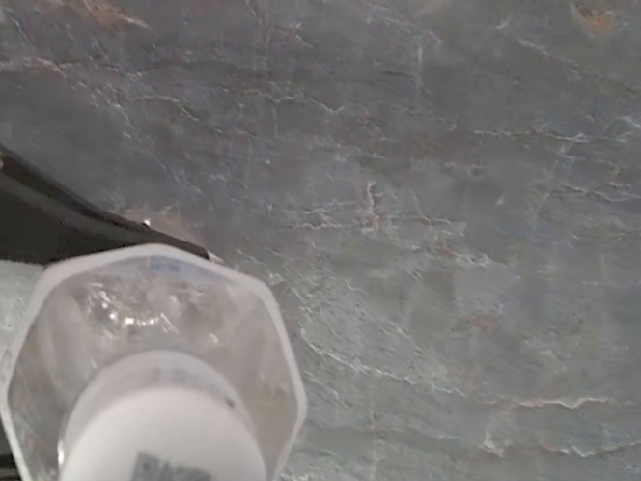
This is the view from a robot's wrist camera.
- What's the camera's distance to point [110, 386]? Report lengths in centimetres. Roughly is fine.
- 9 cm
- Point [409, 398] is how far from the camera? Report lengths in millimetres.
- 334 mm
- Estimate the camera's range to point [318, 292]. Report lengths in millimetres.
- 318 mm
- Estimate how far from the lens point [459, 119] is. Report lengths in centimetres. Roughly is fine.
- 34 cm
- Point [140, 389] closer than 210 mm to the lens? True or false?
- true
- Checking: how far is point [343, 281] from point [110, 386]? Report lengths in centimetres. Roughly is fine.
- 23 cm
